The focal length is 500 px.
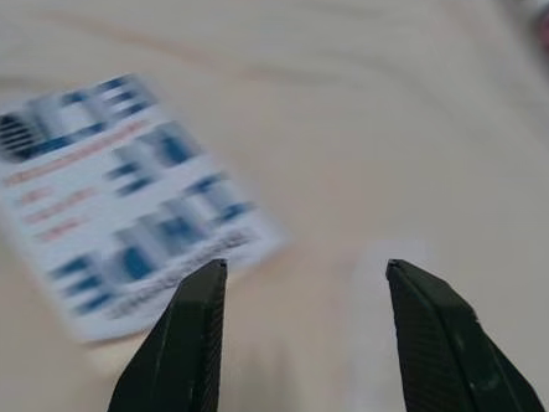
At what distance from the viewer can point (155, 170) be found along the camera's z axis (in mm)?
358

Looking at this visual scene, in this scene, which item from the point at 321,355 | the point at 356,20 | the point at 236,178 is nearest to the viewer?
the point at 321,355

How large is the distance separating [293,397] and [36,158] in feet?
0.764

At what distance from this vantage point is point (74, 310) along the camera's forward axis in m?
0.296

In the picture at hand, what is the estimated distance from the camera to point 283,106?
1.316 ft

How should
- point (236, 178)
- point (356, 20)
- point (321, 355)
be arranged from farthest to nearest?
point (356, 20) → point (236, 178) → point (321, 355)

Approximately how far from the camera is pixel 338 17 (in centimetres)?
44.8

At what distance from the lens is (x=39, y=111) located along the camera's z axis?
1.167 ft

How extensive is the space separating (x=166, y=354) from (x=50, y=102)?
13.30 inches

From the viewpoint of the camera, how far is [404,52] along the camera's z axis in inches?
16.60

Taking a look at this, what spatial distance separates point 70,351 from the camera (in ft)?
1.028

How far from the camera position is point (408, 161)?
36.9 centimetres

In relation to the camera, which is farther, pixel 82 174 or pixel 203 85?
pixel 203 85

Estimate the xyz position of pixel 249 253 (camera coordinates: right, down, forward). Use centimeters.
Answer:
(-1.6, 3.2, 33.0)

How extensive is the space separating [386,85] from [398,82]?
1.0 centimetres

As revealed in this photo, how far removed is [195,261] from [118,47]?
22.6 cm

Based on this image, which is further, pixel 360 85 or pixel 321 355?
pixel 360 85

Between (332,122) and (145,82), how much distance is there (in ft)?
0.518

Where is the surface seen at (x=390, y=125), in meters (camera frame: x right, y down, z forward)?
(0.089, -0.061, 0.387)

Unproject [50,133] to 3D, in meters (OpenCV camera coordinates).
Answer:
(-0.160, -0.052, 0.355)

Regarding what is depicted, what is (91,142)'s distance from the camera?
1.190 ft

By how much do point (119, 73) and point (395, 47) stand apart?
234 mm

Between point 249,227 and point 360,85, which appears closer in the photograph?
point 249,227
